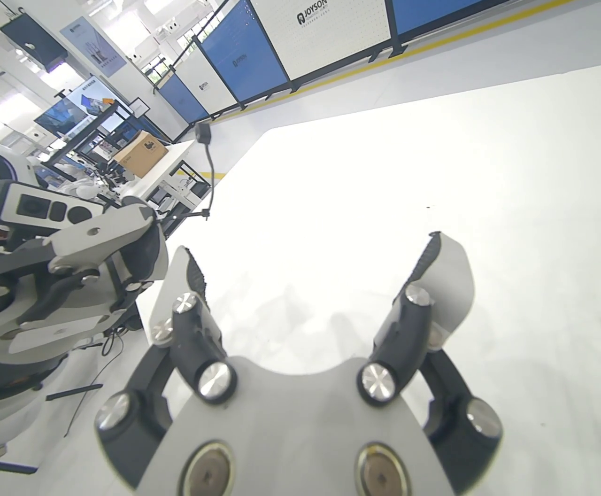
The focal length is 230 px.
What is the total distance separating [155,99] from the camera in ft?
13.44

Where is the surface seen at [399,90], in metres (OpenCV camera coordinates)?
(0.693, -1.063, 1.537)

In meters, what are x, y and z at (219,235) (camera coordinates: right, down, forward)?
(-0.175, -0.003, 0.438)

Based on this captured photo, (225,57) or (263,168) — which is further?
(225,57)

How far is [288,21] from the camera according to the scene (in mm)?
2128

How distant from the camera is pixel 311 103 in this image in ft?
7.18

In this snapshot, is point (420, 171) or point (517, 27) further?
point (517, 27)

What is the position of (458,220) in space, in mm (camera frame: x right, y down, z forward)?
(158, -17, 217)

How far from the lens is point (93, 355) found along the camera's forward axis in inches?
67.09

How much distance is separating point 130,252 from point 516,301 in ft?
0.92

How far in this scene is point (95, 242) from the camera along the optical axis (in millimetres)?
120

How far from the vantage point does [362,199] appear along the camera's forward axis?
0.30m

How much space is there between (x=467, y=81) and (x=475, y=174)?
59.53 inches

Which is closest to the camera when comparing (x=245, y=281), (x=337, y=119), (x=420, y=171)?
(x=420, y=171)

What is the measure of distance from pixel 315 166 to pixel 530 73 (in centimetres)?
143.2

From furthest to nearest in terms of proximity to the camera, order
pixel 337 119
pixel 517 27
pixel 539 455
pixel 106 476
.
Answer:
pixel 517 27, pixel 106 476, pixel 337 119, pixel 539 455

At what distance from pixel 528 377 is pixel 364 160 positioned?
30.0 cm

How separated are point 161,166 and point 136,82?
4.04 m

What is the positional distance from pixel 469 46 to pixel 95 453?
3.37 m

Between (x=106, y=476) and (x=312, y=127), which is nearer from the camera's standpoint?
(x=312, y=127)

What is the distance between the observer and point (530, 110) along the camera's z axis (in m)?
0.24

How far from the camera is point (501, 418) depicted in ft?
0.43

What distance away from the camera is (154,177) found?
1.32m
